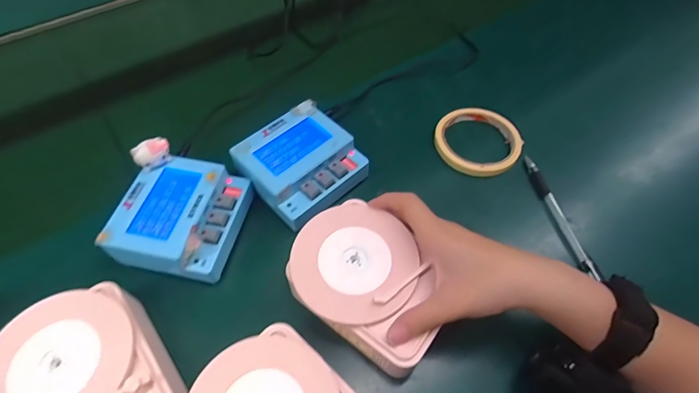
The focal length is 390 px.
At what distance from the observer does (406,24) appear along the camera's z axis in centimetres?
60.7

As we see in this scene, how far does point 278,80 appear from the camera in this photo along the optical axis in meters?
0.58

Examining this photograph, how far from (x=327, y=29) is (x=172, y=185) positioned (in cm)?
36.2

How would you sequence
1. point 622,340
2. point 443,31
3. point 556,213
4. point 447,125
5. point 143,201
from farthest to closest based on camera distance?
1. point 443,31
2. point 447,125
3. point 556,213
4. point 143,201
5. point 622,340

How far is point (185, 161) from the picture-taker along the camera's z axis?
0.37m

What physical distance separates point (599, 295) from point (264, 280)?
0.27 meters

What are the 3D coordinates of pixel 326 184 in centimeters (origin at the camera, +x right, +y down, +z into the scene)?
(-2.2, -1.2, 37.5)

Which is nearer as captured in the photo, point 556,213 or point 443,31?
point 556,213

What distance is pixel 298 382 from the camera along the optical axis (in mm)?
263

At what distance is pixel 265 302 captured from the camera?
1.140 ft

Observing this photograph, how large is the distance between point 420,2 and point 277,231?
1.455ft

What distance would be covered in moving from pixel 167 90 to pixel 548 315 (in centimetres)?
60.3

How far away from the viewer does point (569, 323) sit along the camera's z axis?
26.3cm

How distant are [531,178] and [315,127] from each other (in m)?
0.24

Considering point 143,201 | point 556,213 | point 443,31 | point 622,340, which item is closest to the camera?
point 622,340

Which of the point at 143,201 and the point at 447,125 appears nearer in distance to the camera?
the point at 143,201

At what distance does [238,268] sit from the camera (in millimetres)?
363

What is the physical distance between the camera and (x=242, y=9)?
700 millimetres

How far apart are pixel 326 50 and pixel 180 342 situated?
44.4 centimetres

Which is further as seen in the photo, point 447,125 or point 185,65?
point 185,65

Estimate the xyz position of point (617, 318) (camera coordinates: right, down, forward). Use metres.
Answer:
(0.181, 0.082, 0.262)

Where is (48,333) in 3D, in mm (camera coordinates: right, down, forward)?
(-218, 99, 280)

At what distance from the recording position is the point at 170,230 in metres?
0.33
